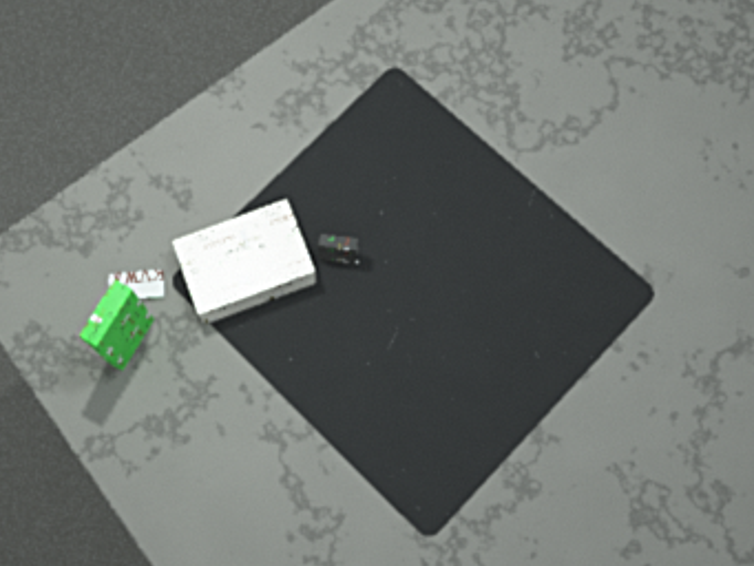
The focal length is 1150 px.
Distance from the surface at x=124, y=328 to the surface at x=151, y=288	92 millimeters
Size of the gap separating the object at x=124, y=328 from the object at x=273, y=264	45 millimeters
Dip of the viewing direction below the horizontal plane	76°
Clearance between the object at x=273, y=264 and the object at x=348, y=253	12 millimeters
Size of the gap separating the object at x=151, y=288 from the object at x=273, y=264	20 millimeters
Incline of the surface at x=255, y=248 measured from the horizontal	0°
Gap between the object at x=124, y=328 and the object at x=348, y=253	176 millimeters
